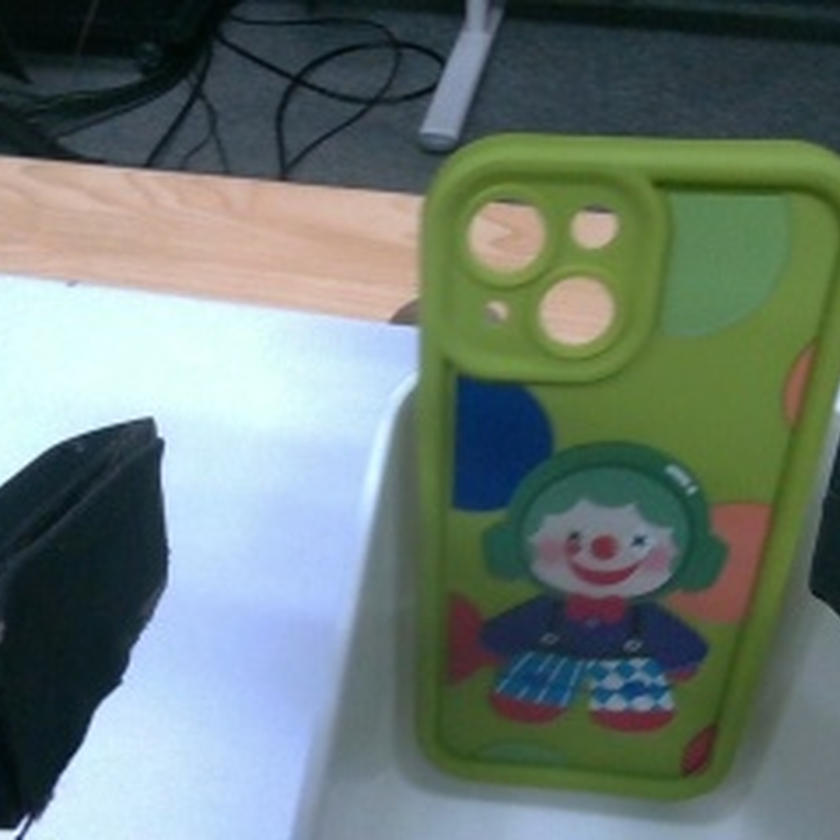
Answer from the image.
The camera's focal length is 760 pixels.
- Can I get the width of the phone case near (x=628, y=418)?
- 74 millimetres
